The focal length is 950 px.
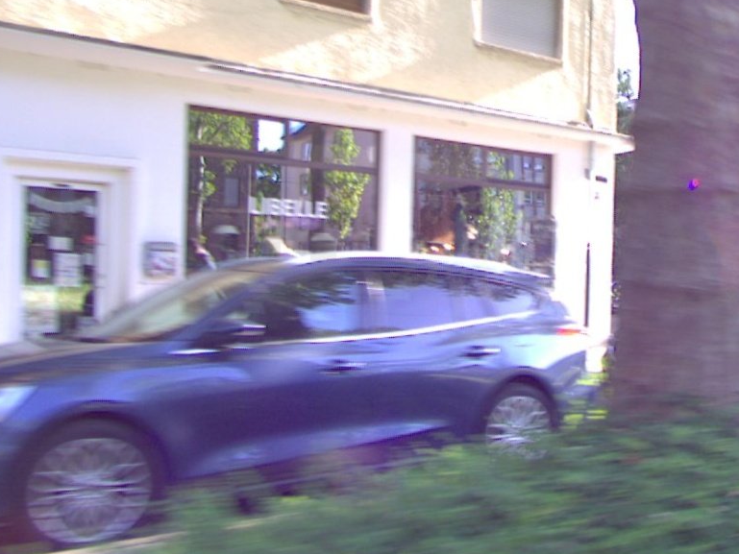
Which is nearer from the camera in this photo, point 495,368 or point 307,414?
point 307,414

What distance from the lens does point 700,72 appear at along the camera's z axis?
392 centimetres

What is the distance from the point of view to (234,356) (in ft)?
16.8

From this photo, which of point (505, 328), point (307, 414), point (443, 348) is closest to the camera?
point (307, 414)

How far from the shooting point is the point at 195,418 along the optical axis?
498 centimetres

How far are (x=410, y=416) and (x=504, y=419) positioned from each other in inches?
29.3

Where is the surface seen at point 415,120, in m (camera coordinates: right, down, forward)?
(0.80, -2.48, 15.77)

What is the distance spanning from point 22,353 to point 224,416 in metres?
1.00

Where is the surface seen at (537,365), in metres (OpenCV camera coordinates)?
(1.11, 0.56, 6.17)

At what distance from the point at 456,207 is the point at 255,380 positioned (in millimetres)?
11879

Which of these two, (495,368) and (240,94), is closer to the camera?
(495,368)

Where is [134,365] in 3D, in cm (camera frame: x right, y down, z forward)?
(-114, 42, 490)

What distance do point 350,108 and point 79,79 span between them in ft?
13.2

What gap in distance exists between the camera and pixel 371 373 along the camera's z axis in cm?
555

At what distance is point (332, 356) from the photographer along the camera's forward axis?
5407 millimetres

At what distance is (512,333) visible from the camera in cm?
615

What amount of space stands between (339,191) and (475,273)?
1911 centimetres

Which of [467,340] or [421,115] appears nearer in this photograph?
[467,340]

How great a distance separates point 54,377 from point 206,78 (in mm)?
9739

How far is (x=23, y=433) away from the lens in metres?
4.91

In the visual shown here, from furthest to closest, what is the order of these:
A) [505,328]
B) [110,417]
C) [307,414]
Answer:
[505,328]
[307,414]
[110,417]

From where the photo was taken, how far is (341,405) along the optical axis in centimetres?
546

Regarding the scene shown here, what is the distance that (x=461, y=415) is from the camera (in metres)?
5.88
